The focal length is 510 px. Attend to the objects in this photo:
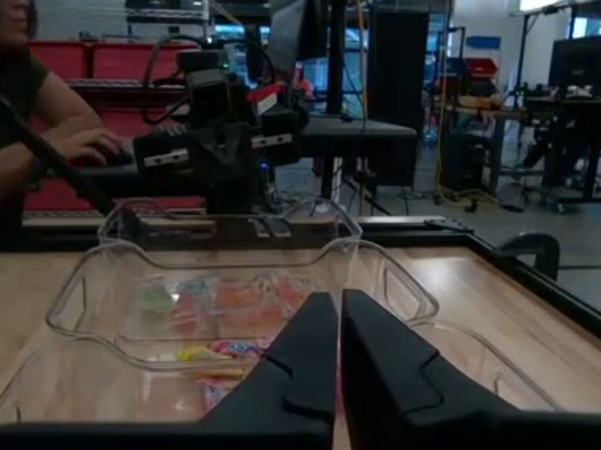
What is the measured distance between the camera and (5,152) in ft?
2.352

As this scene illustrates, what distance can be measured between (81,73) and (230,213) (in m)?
2.244

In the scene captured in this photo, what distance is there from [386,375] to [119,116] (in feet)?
9.193

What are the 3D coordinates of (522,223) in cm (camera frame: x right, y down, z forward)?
(164.7, -1.1, 390.0)

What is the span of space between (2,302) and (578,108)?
474.8 centimetres

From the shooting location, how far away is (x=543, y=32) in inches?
211.69

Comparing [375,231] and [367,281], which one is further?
[375,231]

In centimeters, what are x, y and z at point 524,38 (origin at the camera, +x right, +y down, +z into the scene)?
(227.3, -190.4, 532.6)

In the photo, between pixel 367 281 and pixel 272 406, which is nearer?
pixel 272 406

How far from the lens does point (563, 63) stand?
4.478m

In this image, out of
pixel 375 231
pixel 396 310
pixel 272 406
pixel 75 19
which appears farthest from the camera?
pixel 75 19

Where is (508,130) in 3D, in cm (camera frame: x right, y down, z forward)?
(209.2, -95.9, 528.6)

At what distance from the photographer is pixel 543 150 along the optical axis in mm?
4776

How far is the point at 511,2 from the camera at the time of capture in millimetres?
5359

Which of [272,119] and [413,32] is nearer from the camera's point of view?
[272,119]

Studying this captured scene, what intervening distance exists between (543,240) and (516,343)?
0.264m

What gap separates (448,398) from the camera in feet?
0.206

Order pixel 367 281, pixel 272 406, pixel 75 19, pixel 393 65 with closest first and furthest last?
pixel 272 406, pixel 367 281, pixel 393 65, pixel 75 19

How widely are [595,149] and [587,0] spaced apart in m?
1.811

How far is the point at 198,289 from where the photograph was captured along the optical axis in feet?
2.018

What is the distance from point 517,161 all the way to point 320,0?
4.669 m

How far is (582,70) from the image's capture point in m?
4.367

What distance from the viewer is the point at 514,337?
21.17 inches
